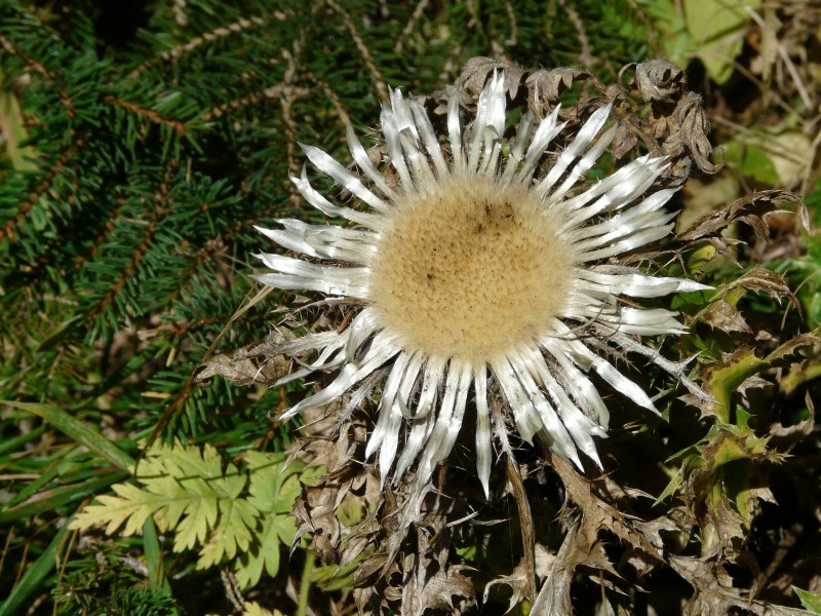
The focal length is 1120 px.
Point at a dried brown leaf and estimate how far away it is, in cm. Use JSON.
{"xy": [739, 214], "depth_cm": 22.4}
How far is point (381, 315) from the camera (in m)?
0.228
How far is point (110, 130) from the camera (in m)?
0.271
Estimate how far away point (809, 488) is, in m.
0.258
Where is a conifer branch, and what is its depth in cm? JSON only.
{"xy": [141, 246], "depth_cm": 26.7}
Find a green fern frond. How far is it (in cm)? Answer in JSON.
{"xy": [209, 506], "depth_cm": 25.5}
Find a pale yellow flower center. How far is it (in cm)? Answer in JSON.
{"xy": [470, 271], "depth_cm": 22.2}
